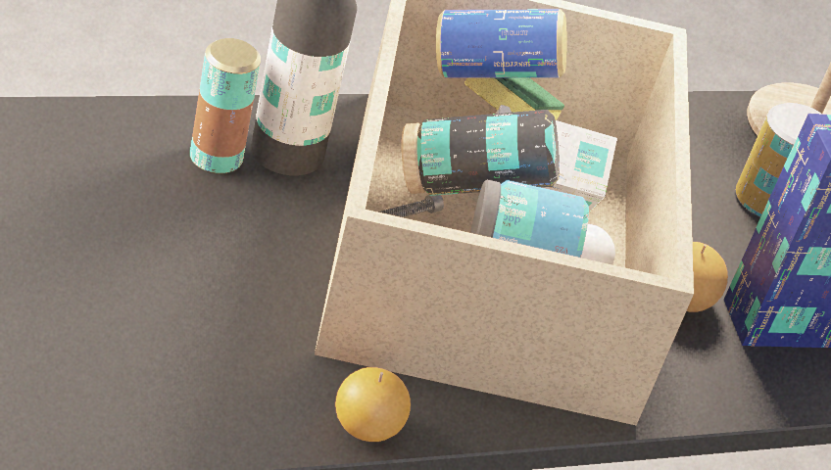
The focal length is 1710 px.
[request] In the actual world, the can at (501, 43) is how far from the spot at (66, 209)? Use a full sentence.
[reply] Going straight from the can at (501, 43) to the spot at (66, 209) covers 1.5 feet.
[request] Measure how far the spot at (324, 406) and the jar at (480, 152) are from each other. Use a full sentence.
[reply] Between the spot at (324, 406) and the jar at (480, 152), the distance is 0.9 feet.
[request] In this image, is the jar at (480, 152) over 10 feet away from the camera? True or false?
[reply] False
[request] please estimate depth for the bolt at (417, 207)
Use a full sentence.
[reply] The camera sees the bolt at (417, 207) at a depth of 5.6 feet.
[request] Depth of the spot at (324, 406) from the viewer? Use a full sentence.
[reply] In camera coordinates, the spot at (324, 406) has a depth of 4.9 feet.
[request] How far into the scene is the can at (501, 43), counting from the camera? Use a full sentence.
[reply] Along the camera's viewing axis, the can at (501, 43) is 5.4 feet out.
